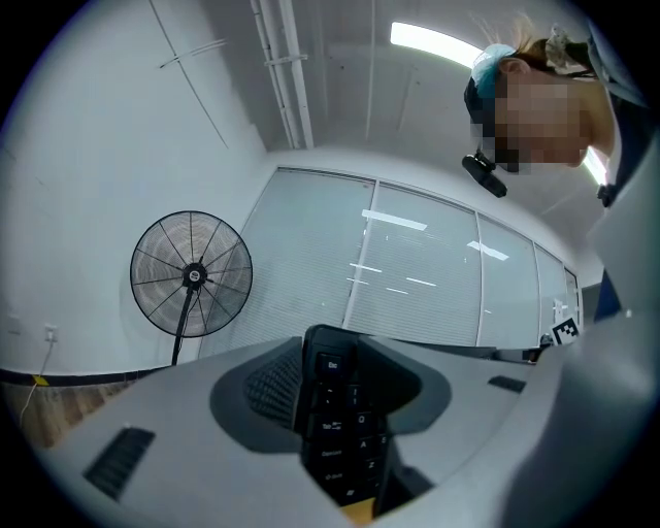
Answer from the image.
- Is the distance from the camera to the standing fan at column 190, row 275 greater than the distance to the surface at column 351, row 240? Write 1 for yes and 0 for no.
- 0
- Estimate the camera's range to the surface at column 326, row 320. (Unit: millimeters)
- Around 989 mm
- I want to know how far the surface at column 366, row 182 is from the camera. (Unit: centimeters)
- Around 130.7 cm
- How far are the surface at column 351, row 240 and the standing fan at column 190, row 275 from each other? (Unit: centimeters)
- Around 109.3 cm
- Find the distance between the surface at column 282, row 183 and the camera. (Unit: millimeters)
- Around 1396 mm
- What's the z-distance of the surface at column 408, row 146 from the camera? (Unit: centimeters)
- Around 142.9 cm
